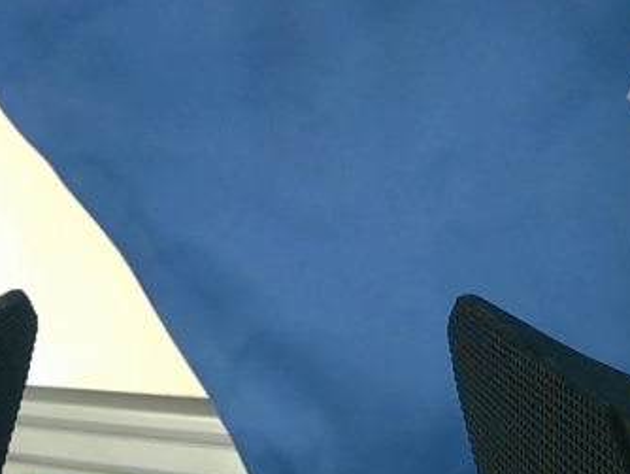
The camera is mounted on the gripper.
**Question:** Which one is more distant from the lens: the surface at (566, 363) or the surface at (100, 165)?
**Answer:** the surface at (100, 165)

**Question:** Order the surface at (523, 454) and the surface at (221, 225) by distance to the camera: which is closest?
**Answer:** the surface at (523, 454)

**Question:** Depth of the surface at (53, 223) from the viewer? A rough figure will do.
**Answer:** 12 in

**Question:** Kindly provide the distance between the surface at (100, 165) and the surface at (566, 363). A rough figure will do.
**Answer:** 8 in

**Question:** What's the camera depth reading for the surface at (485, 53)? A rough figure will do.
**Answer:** 9 in

